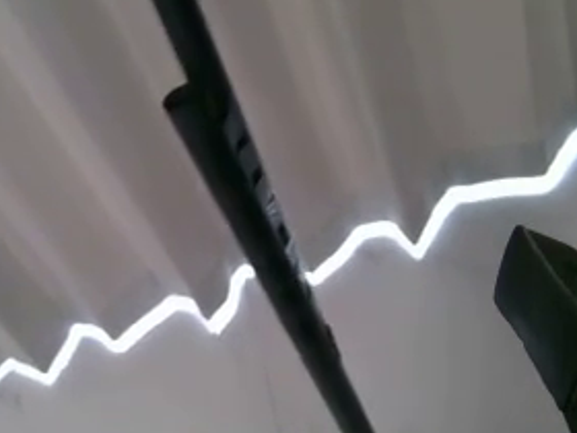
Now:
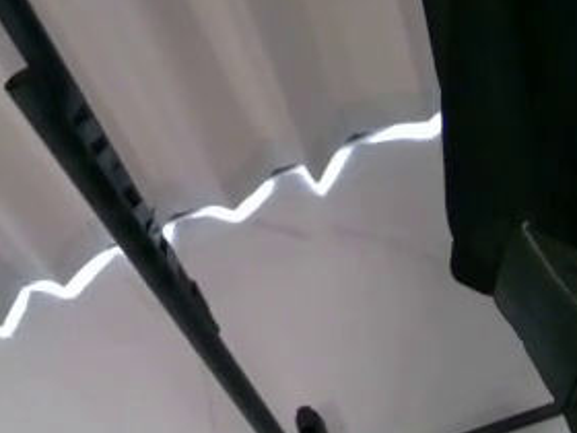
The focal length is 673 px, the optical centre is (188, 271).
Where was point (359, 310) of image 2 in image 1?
[443, 342]
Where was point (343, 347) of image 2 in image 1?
[427, 382]
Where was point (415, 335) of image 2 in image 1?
[509, 371]
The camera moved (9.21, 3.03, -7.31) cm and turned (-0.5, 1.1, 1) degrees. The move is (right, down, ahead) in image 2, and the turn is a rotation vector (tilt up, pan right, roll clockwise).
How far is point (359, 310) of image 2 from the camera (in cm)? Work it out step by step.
Same point in image 1: (443, 342)
Lens distortion: small
With the camera's turn undone = (443, 342) rotated by (0.5, -1.1, -1) degrees = (429, 331)
Shift in x = 429 − 359 = 70 px
Pixels from centre = 429 − 188 = 241 px
Depth = (focal length × move right − pixels from centre × move ahead) ÷ shift = (673 × 9.21 − 241 × (-7.31)) ÷ 70 = (6198.33 − (-1761.71)) ÷ 70 = 7960.04 ÷ 70 = 113.7 cm
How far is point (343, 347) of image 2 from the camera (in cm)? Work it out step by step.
Same point in image 1: (427, 382)
Lens distortion: small
With the camera's turn undone = (427, 382) rotated by (0.5, -1.1, -1) degrees = (414, 371)
Shift in x = 414 − 343 = 71 px
Pixels from centre = 414 − 188 = 226 px
Depth = (focal length × move right − pixels from centre × move ahead) ÷ shift = (673 × 9.21 − 226 × (-7.31)) ÷ 71 = (6198.33 − (-1652.06)) ÷ 71 = 7850.39 ÷ 71 = 110.6 cm
